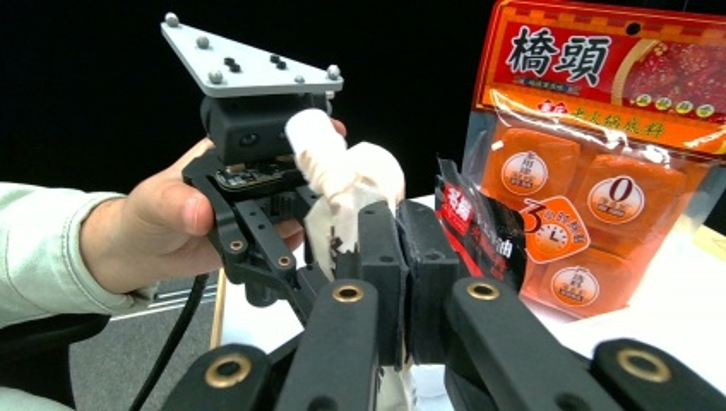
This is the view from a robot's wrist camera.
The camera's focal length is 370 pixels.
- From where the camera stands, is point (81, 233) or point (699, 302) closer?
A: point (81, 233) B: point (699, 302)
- A
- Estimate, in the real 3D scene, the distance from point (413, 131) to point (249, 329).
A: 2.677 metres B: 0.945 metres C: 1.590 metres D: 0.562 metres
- B
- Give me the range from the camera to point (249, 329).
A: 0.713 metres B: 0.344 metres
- B
